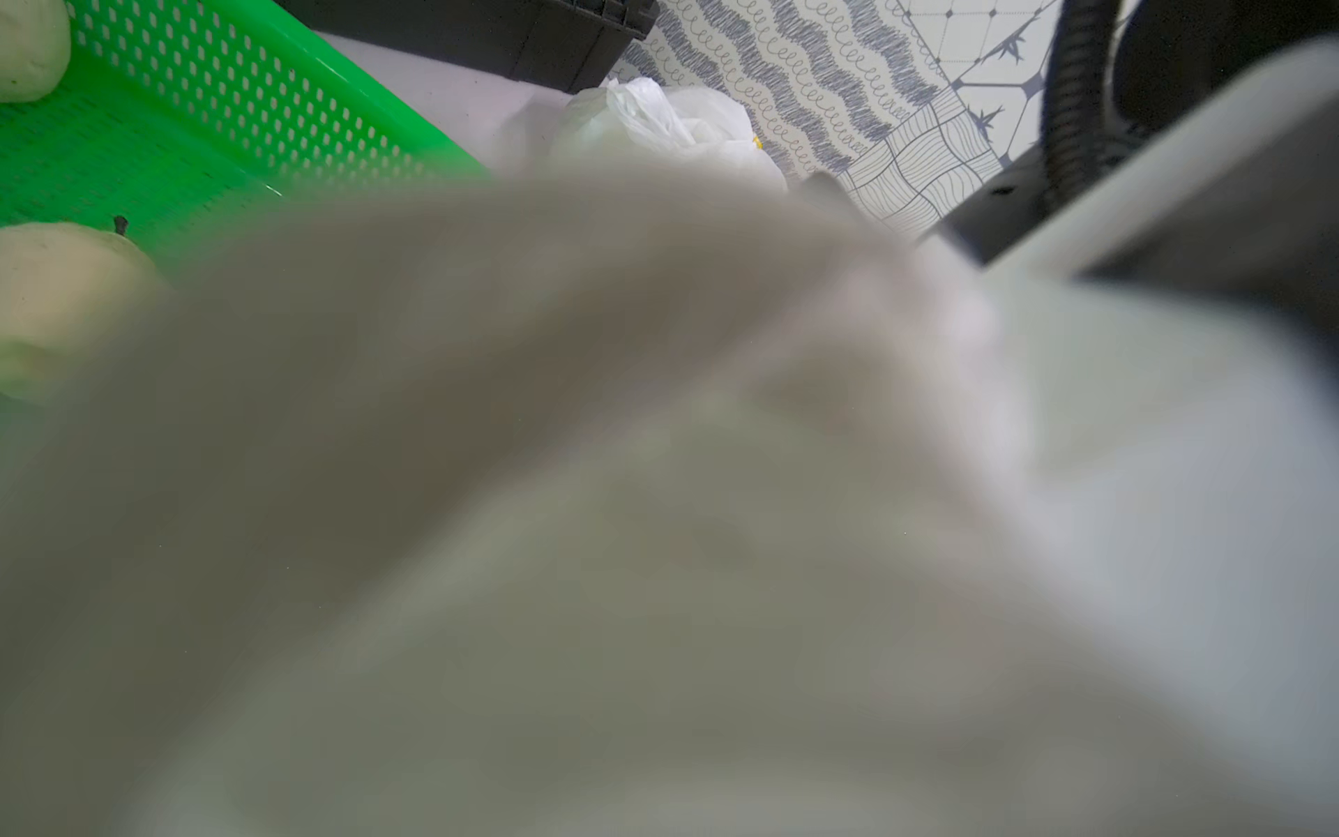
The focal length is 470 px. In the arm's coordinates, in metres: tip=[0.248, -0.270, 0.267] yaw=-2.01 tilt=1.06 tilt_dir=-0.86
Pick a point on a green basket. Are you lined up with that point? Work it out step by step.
Green basket: pixel (206, 111)
Spot straight below the gripper: (416, 660)
Offset right in the image ≈ -0.179 m
Offset up in the image ≈ 0.278 m
Image right, in the arm's axes = (cos(yaw), sin(yaw)) = (cos(-2.01), sin(-2.01)) = (-0.425, -0.905)
Image up, in the arm's axes = (-sin(yaw), cos(yaw)) = (0.905, -0.425)
Move = offset right × image right + offset up × image up = -0.179 × (-0.425, -0.905) + 0.278 × (0.905, -0.425) = (0.328, 0.044) m
New position = tip + move = (0.248, -0.270) + (0.328, 0.044) = (0.576, -0.226) m
Length of the move = √(0.328² + 0.044²) = 0.331 m
Lined up (within 0.02 m)? 0.331 ≥ 0.02, so no
